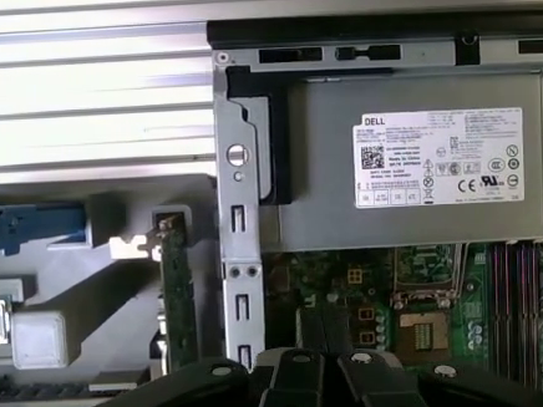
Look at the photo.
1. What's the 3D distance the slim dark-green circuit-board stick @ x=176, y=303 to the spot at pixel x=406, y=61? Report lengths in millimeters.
approximately 207 millimetres
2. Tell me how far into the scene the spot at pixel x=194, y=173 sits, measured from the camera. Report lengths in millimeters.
approximately 378 millimetres
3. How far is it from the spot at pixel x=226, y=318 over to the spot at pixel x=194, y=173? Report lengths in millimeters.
approximately 185 millimetres
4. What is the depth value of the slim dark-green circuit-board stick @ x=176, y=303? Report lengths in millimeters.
approximately 321 millimetres
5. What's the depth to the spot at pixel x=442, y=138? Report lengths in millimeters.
approximately 220 millimetres
